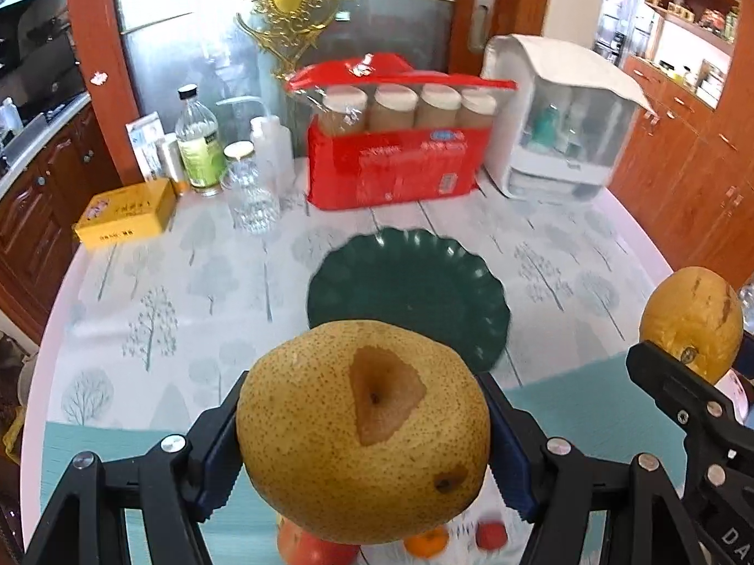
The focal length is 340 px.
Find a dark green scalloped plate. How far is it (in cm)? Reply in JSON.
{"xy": [417, 280], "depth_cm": 42.9}
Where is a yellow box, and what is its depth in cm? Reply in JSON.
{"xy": [136, 210], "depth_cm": 44.9}
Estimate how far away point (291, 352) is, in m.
0.084
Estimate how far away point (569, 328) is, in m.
0.397
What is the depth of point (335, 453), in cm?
6.7
